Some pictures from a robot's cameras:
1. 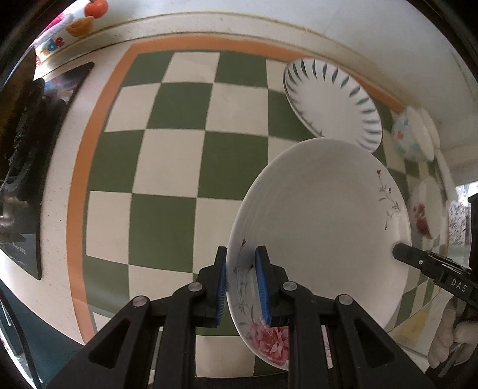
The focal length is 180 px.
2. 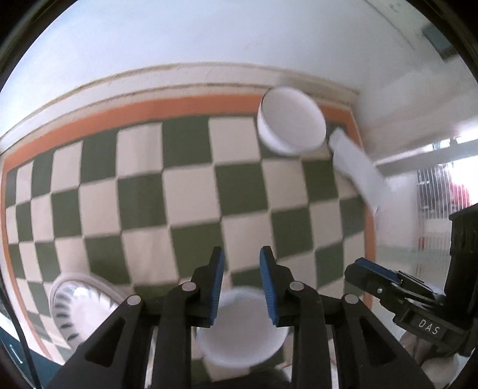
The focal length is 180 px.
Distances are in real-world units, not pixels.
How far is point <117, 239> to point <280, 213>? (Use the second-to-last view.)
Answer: About 18.6 centimeters, straight-line.
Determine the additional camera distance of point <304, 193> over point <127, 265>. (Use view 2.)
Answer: 8.2 centimeters.
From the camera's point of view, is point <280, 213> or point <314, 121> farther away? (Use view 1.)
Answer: It's point <314, 121>.
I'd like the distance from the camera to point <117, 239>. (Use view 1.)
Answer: About 17.9 centimeters from the camera.
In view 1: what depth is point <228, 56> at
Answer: Somewhere near 22.9 centimeters.
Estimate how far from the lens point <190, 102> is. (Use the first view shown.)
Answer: The camera is 21.1 centimeters from point <190, 102>.
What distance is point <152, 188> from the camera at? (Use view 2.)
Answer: 24.2 centimeters from the camera.
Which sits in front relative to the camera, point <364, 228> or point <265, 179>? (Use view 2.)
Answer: Closer: point <265, 179>
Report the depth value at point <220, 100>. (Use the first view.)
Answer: Estimated at 21.6 centimeters.
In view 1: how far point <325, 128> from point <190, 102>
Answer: That's roughly 19.5 centimeters.
